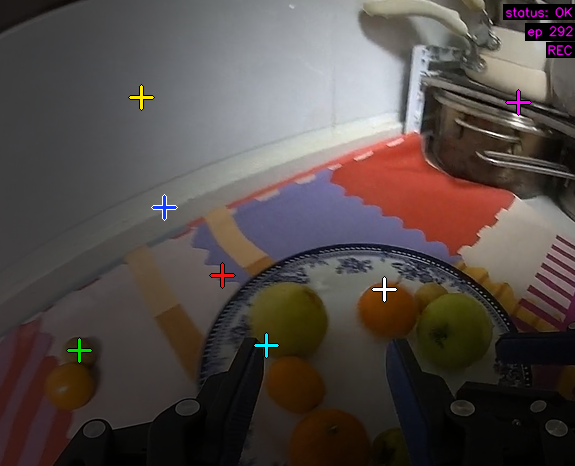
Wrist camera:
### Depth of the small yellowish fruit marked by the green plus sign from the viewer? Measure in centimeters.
19.6

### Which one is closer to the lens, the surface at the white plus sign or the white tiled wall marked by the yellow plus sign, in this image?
surface at the white plus sign

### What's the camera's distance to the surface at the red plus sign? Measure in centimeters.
27.6

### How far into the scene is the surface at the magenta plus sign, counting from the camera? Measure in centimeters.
28.6

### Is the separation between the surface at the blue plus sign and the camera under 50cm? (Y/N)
Y.

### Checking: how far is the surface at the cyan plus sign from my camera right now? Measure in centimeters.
18.7

